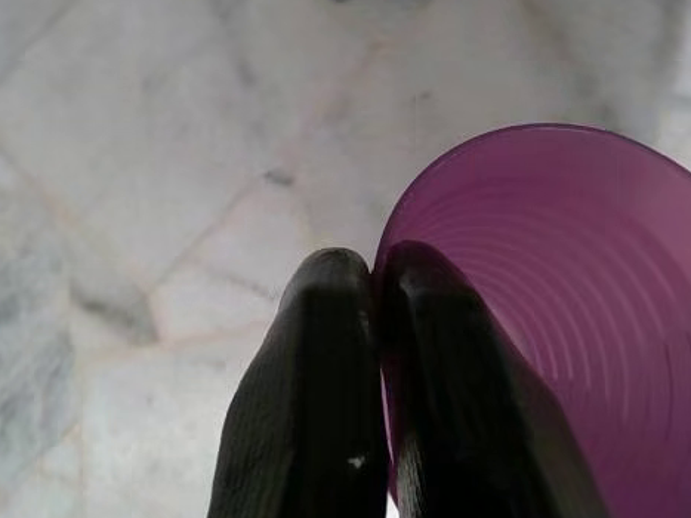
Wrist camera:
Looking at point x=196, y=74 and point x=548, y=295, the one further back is point x=196, y=74.
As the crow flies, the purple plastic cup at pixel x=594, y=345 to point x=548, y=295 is 1.5 centimeters.
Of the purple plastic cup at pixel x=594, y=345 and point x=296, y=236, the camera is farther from point x=296, y=236.
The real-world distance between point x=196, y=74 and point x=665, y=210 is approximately 69.2 centimeters.
